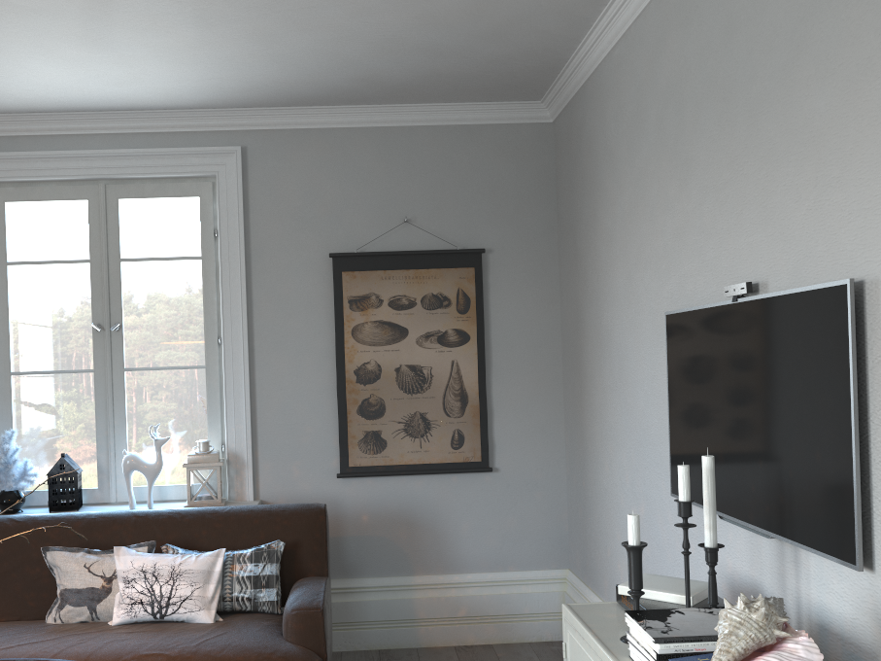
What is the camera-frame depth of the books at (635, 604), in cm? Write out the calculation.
Edges: (615, 596), (721, 608)
Physical span across the view ≈ 27.5 cm
Span in pixels = sqrt((721 - 615)^2 + (608 - 596)^2) = 107 px
Focal length ≈ 860 px
Distance from the camera = focal length * physical span / span in pixels = 860 * 27.5 / 107 = 221.0 cm
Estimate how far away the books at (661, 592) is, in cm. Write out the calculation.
Edges: (616, 584), (707, 596)
Physical span across the view ≈ 24.0 cm
Span in pixels = sqrt((707 - 616)^2 + (596 - 584)^2) = 92 px
Distance from the camera = focal length * physical span / span in pixels = 860 * 24.0 / 92 = 224.3 cm
